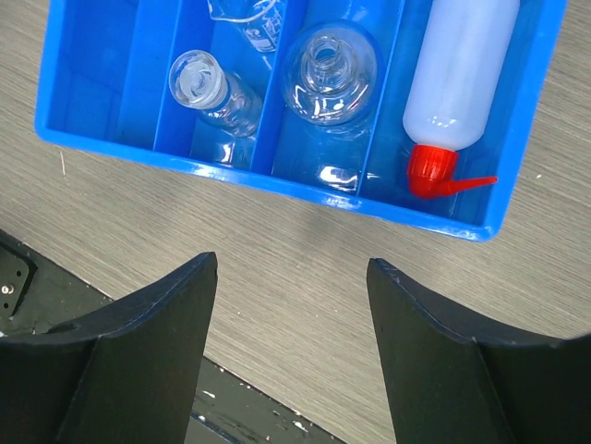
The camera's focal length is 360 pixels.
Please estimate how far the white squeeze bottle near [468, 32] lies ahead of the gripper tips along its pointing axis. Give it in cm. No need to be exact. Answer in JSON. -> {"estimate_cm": 17}
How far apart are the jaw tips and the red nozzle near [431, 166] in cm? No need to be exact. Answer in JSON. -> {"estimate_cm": 16}
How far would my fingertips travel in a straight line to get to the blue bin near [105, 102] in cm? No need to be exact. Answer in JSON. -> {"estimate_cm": 28}
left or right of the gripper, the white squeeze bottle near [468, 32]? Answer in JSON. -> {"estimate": "right"}
